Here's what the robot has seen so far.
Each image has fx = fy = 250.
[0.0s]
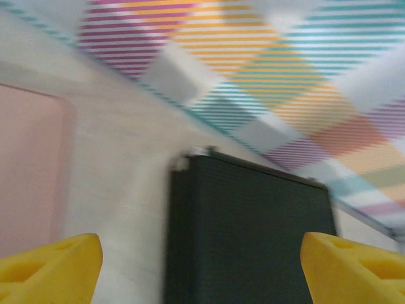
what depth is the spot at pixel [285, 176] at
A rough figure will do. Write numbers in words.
fourteen inches
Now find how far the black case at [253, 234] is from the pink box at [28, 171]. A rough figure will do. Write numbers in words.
ten inches
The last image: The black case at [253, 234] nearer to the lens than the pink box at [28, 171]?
no
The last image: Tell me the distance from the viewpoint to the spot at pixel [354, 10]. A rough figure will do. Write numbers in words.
nine inches
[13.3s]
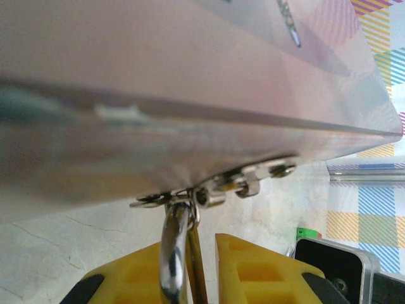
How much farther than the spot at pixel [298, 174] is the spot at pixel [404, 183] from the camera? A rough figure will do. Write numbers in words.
eight inches
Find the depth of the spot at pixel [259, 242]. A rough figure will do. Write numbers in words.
thirteen inches
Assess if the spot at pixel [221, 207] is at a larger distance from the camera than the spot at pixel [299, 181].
no
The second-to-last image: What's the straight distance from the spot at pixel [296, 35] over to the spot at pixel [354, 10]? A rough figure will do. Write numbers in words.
two inches
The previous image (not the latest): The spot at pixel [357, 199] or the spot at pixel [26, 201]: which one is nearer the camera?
the spot at pixel [26, 201]
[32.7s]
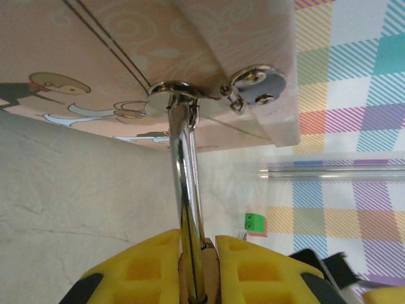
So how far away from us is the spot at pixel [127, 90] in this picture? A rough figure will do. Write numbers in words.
three inches
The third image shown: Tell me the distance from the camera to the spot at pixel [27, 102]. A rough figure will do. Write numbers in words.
three inches
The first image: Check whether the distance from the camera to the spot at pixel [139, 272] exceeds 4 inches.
yes
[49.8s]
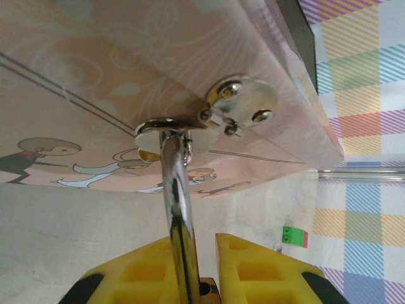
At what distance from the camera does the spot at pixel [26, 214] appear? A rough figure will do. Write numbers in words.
five inches
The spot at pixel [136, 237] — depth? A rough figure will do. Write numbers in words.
eight inches
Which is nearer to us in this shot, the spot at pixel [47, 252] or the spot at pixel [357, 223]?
the spot at pixel [47, 252]
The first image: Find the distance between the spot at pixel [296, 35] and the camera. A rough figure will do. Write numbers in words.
ten inches
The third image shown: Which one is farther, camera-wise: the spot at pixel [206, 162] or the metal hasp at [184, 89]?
the spot at pixel [206, 162]
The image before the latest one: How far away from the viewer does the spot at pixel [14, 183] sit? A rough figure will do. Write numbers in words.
four inches
